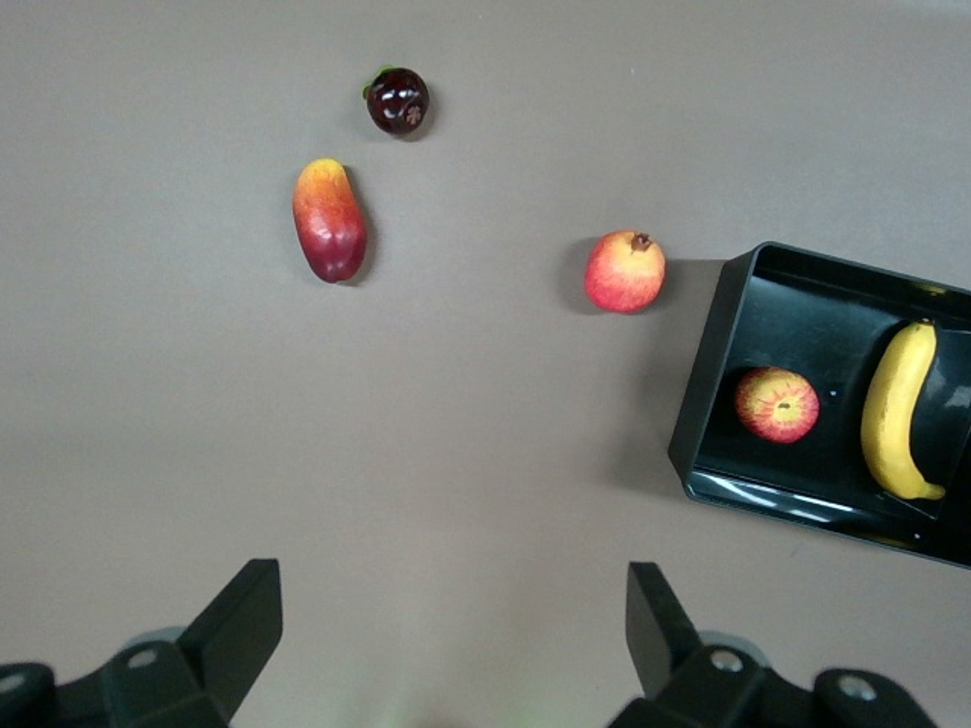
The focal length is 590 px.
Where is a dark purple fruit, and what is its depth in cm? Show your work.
Position in the image: (399, 99)
Endpoints: (377, 126), (418, 75)
Size in pixels = sqrt((418 - 377)**2 + (126 - 75)**2) = 65 px
Physical size ~ 6.1 cm
Depth = focal length * physical size / size in pixels = 590 * 6.1 / 65 = 55.4 cm
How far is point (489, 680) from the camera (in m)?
0.689
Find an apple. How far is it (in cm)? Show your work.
Position in the image: (625, 264)
Endpoints: (618, 311), (632, 231)
Size in pixels = sqrt((632 - 618)**2 + (311 - 231)**2) = 81 px
Physical size ~ 7.5 cm
Depth = focal length * physical size / size in pixels = 590 * 7.5 / 81 = 54.6 cm
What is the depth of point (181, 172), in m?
0.622
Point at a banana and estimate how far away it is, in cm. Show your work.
Position in the image: (908, 357)
Endpoints: (895, 334), (904, 497)
Size in pixels = sqrt((904 - 895)**2 + (497 - 334)**2) = 163 px
Physical size ~ 16.9 cm
Depth = focal length * physical size / size in pixels = 590 * 16.9 / 163 = 61.2 cm
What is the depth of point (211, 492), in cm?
67.4
